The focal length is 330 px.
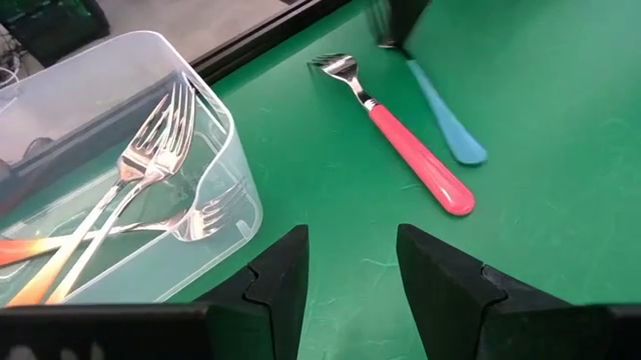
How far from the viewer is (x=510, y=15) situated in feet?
0.985

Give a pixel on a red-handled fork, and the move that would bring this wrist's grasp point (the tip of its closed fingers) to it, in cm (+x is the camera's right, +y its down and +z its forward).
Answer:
[411, 159], offset (4.7, -3.5, 10.3)

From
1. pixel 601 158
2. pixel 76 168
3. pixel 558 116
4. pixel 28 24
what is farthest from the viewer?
pixel 28 24

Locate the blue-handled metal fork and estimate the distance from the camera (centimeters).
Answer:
[440, 118], 24.0 centimeters

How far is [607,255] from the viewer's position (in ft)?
0.566

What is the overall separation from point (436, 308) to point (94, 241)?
0.206m

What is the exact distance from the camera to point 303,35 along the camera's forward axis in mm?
323

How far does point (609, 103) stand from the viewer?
0.229 metres

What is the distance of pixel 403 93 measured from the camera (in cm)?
26.1

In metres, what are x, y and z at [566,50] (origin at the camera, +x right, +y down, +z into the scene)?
(0.200, -0.110, 0.265)

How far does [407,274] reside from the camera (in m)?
0.096

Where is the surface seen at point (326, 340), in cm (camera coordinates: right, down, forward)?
(0.1, 8.2, 16.8)

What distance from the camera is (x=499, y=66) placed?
0.264 m

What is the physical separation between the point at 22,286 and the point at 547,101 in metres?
0.381

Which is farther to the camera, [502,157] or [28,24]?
[28,24]

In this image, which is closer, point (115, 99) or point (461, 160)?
point (461, 160)

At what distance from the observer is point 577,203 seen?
0.191 metres

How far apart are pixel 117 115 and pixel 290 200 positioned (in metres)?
0.168

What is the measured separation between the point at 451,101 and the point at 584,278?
14.5 cm
